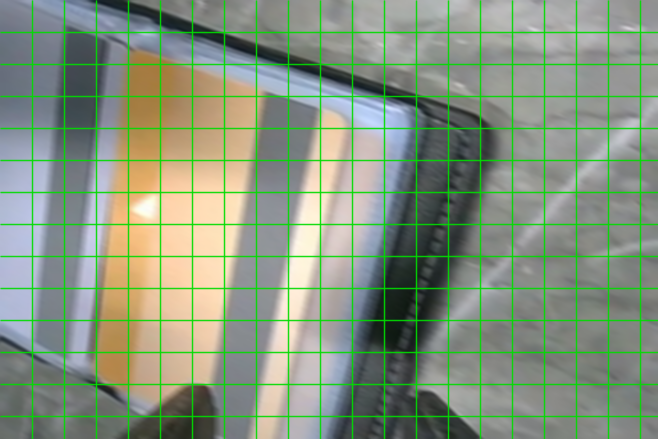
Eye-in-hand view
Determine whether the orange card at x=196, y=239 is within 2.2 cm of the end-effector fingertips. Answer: no
